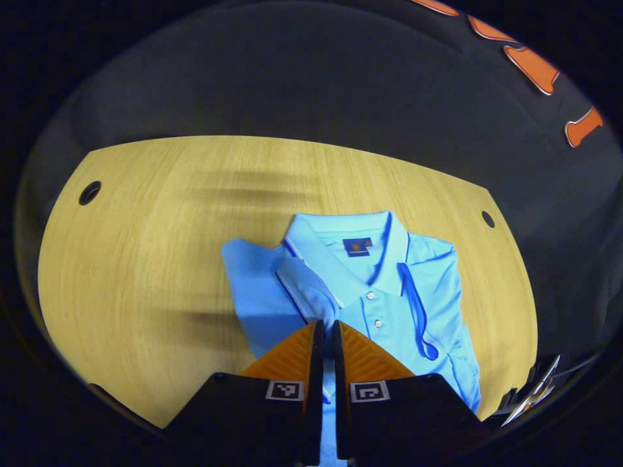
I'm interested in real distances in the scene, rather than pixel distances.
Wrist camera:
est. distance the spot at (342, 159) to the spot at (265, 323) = 33.0 centimeters
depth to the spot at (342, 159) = 36.1 centimeters
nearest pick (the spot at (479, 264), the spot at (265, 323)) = the spot at (265, 323)
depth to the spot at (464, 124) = 25.8 centimeters
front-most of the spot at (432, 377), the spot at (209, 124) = the spot at (432, 377)
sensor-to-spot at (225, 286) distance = 20.5 centimeters
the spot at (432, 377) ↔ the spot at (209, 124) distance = 44.2 centimeters
